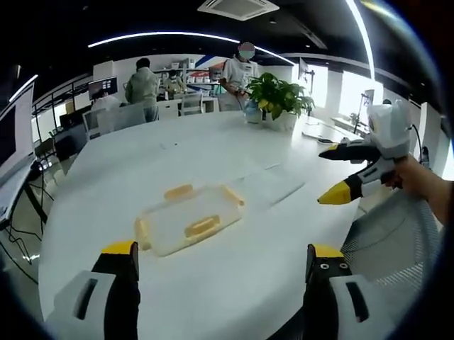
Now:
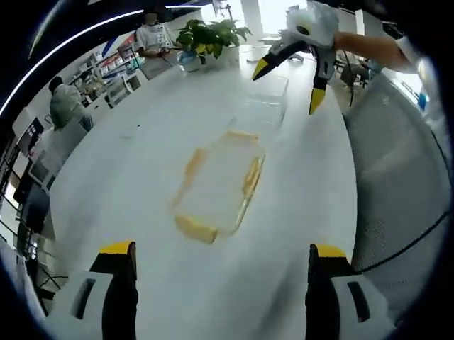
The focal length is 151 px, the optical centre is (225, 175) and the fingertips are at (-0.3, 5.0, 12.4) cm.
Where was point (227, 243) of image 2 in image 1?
[153, 260]
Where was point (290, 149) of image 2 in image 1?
[262, 227]
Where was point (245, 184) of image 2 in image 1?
[190, 228]
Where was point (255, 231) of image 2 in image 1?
[175, 266]
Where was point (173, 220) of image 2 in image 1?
[134, 221]
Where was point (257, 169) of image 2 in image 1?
[214, 226]
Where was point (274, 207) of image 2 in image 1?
[203, 261]
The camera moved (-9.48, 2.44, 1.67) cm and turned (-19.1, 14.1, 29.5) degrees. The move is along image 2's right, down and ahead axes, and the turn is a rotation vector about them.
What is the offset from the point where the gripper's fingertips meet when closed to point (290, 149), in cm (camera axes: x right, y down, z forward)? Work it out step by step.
Same point in image 1: (262, 227)
Lens distortion: small
Without the rotation = (262, 227) rotated by (19.1, -14.1, -29.5) degrees = (231, 162)
Parallax in x = 231 - 290 = -59 px
Pixels from centre = 231 - 225 = 6 px
Depth = (focal length · move right - pixels from centre · move ahead) / parallax = (151 · (-9.48) - 6 · 1.67) / (-59) = (-1431.48 - 10.02) / (-59) = -1441.5 / (-59) = 24.4 cm
Right of the camera ≈ 11.5 cm
Down from the camera ≈ -4.4 cm
Offset = (right, down, depth) - fingertips = (11.5, -4.4, 24.4) - (-0.3, 5.0, 12.4) = (11.8, -9.4, 12.0) cm
Between the fingers? no
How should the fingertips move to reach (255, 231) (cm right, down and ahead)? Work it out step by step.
Same point in image 1: (175, 266)
Lens distortion: large, but it has little effect on this depth
Without the rotation = (175, 266) rotated by (19.1, -14.1, -29.5) degrees = (180, 233)
Parallax in x = 180 - 255 = -75 px
Pixels from centre = 180 - 225 = -45 px
Depth = (focal length · move right - pixels from centre · move ahead) / parallax = (151 · (-9.48) - (-45) · 1.67) / (-75) = (-1431.48 - (-75.15)) / (-75) = -1356.33 / (-75) = 18.1 cm
Right of the camera ≈ 3.9 cm
Down from the camera ≈ 7.2 cm
Offset = (right, down, depth) - fingertips = (3.9, 7.2, 18.1) - (-0.3, 5.0, 12.4) = (4.2, 2.2, 5.7) cm
Between the fingers? no
